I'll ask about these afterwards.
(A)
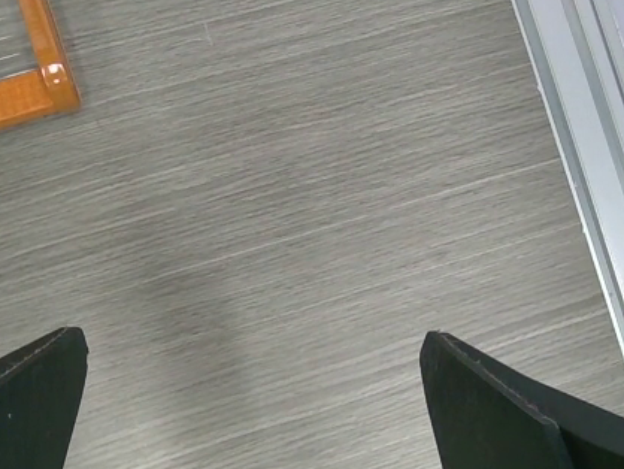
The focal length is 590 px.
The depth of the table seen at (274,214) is 310 mm.
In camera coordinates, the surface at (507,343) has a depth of 324 mm.
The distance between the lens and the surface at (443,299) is 321 mm.
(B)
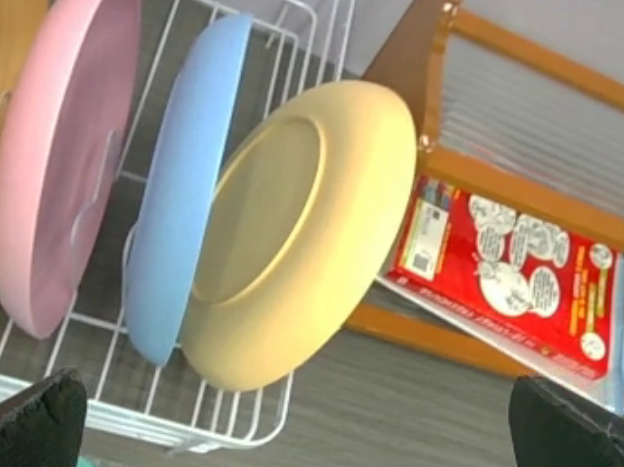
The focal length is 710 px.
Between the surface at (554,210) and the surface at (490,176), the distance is 48 mm.
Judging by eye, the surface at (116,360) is 447 mm from the camera.
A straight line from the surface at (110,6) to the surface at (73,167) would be 88 mm long.
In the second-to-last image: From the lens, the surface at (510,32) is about 352 mm away.
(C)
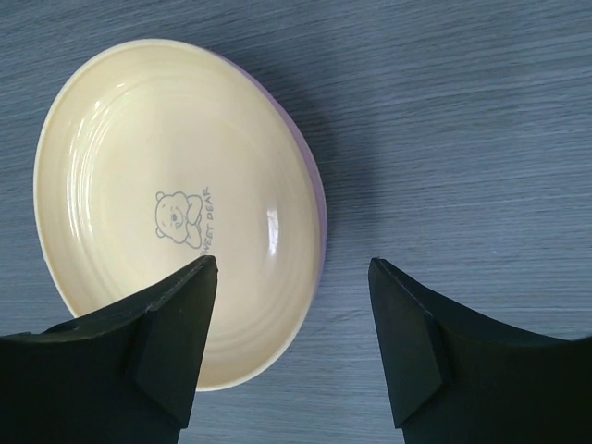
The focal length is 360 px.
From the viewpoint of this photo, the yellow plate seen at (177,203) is 231 mm away.
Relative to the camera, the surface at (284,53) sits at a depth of 220 mm.
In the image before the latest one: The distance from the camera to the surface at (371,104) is 379 mm.
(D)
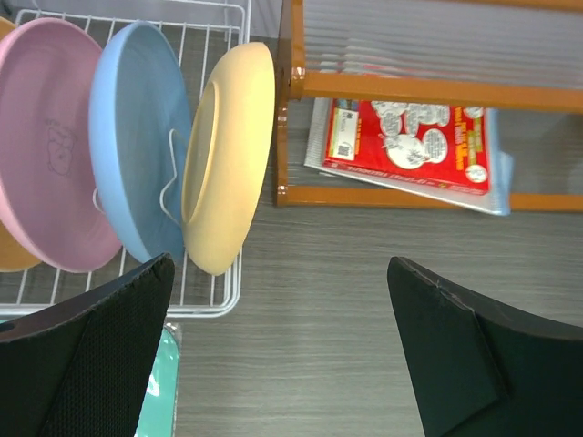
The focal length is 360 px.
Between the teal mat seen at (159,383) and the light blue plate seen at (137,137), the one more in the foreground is the light blue plate.
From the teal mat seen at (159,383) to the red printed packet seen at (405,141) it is 368 mm.
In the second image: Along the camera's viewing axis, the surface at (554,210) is 436 mm out.
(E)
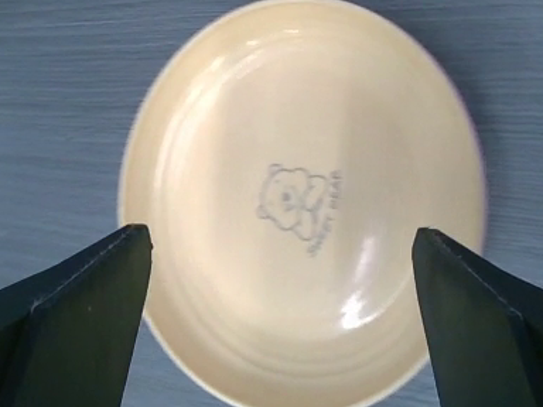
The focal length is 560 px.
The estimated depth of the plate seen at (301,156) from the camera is 288 mm.
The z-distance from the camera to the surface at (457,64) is 275 mm.
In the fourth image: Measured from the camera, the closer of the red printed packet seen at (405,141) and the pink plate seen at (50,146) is the pink plate.
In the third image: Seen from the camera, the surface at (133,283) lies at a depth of 253 mm.
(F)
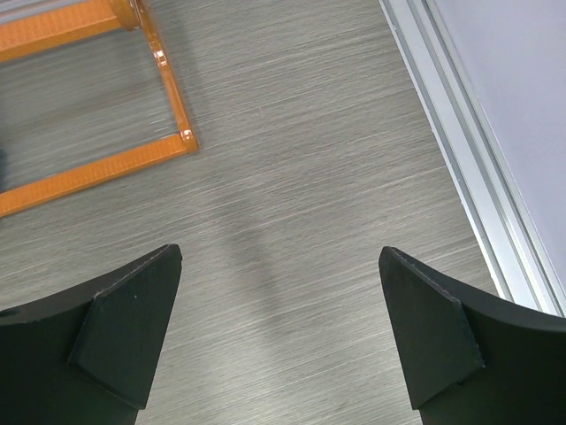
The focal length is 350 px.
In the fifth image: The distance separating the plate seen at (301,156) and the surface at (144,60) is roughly 139 mm.
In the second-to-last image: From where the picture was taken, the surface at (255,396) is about 274 mm away.
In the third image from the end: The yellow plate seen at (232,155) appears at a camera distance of 229 mm.
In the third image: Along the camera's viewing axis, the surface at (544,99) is 193 mm out.
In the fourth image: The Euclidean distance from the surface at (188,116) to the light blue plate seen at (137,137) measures 93 mm.
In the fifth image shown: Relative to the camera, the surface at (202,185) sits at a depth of 317 mm.
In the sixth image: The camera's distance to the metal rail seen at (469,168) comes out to 383 mm.
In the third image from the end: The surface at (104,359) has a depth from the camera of 92 mm.
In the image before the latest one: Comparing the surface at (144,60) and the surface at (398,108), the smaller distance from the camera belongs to the surface at (398,108).
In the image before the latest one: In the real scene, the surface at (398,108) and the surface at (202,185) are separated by 120 mm, point to point.
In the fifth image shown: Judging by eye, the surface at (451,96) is 227 mm from the camera.
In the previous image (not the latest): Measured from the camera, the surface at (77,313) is 100 mm away.
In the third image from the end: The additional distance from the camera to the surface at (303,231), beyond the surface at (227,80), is 155 mm.
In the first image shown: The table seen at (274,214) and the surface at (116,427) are 135 mm apart.
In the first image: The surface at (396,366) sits 311 mm from the camera.
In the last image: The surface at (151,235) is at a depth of 349 mm.
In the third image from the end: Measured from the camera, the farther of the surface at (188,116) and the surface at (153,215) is the surface at (188,116).
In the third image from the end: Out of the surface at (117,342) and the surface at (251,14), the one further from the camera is the surface at (251,14).
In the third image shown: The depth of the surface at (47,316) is 315 mm.
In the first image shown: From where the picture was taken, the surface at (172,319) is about 292 mm away.
